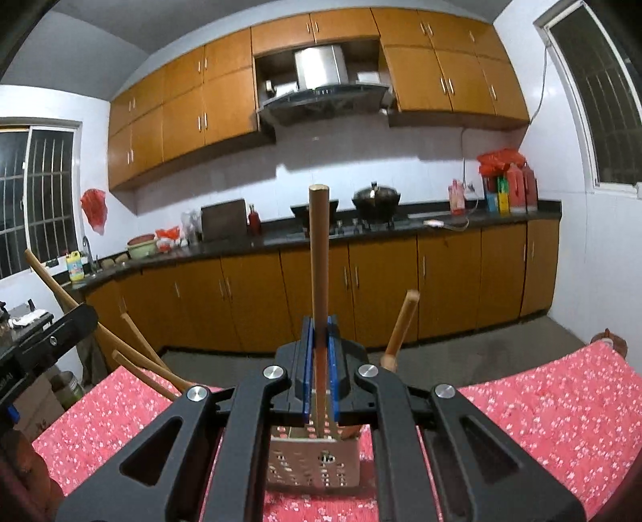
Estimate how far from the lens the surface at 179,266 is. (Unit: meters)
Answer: 1.439 m
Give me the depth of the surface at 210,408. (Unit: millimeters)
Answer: 62 mm
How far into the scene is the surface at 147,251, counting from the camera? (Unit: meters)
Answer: 1.781 m
